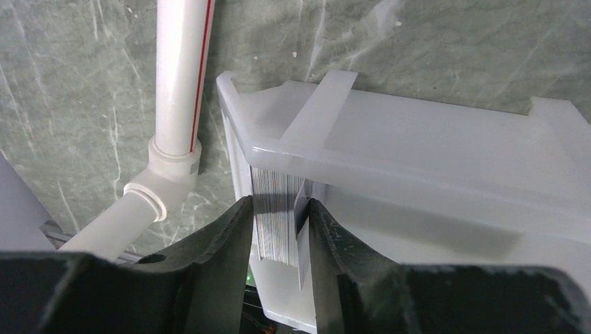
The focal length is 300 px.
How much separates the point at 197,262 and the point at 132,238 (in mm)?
140

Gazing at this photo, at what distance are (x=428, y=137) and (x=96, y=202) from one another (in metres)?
0.343

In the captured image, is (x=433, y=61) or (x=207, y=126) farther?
(x=207, y=126)

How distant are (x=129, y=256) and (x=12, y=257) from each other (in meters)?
0.400

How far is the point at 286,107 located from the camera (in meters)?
0.141

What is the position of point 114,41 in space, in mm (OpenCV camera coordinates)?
(-116, -80, 192)

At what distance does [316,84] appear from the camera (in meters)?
0.165

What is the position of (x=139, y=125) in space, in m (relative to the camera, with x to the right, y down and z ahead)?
(-0.119, -0.032, 0.230)

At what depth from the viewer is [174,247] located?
0.280 feet

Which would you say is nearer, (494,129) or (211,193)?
(494,129)

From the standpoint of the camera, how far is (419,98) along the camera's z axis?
0.152 meters

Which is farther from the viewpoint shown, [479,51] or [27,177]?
[27,177]

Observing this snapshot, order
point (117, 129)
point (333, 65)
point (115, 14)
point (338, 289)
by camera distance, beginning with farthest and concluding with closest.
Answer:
1. point (117, 129)
2. point (115, 14)
3. point (333, 65)
4. point (338, 289)

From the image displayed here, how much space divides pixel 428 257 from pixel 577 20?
0.529ft

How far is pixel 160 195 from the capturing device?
0.641ft

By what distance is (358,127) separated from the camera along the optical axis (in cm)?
12.8

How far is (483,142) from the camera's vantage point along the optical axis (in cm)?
12.5

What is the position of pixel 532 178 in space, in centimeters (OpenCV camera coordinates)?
(8.3, 0.4, 10.6)

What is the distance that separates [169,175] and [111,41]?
93 mm

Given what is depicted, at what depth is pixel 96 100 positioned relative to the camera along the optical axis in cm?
23.0

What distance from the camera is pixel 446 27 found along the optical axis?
5.15 inches

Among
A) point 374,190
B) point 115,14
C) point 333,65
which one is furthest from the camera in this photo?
point 115,14
